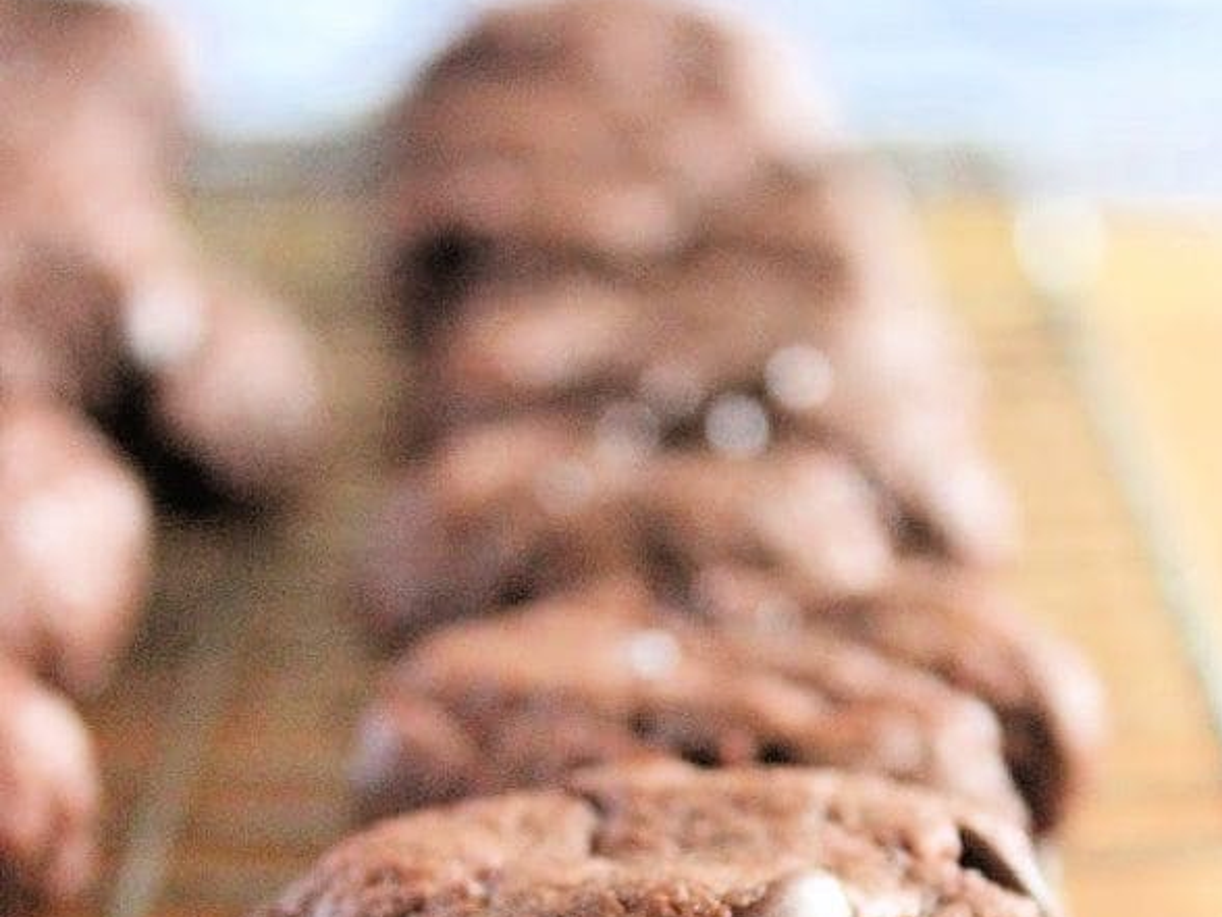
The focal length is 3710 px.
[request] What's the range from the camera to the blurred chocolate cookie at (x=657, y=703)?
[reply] Close to 30.7 centimeters.
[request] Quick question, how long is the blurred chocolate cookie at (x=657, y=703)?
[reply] 5.2 centimeters.
